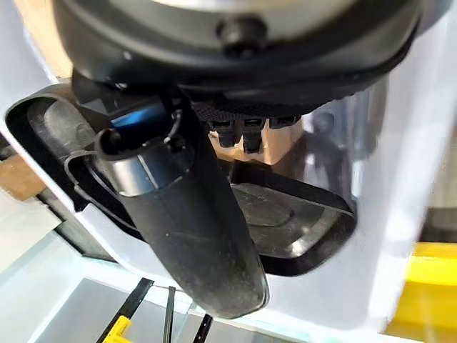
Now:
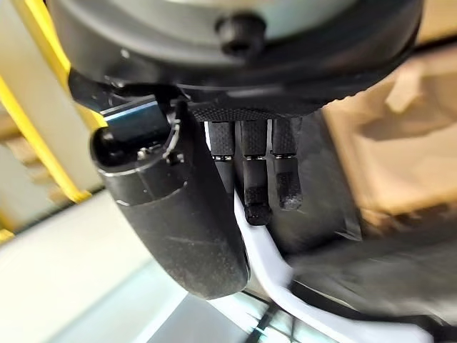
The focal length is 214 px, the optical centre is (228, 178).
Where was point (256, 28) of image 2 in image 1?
on the gripper
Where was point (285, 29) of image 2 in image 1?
on the gripper
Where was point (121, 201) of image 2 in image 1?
on the gripper
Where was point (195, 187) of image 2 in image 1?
on the gripper
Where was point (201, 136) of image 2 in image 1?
on the gripper
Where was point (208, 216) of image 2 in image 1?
on the gripper
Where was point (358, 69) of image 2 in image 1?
on the gripper
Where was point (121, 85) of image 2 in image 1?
on the gripper
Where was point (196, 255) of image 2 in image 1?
on the gripper
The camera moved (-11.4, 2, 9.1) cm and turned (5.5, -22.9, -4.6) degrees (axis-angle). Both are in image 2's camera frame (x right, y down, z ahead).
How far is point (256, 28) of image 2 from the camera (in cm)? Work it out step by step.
In image 1: it moves with the camera, so can't triangulate
Depth ≈ 4.1 cm
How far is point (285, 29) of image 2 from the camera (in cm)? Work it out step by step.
In image 1: it moves with the camera, so can't triangulate
Depth ≈ 4.3 cm
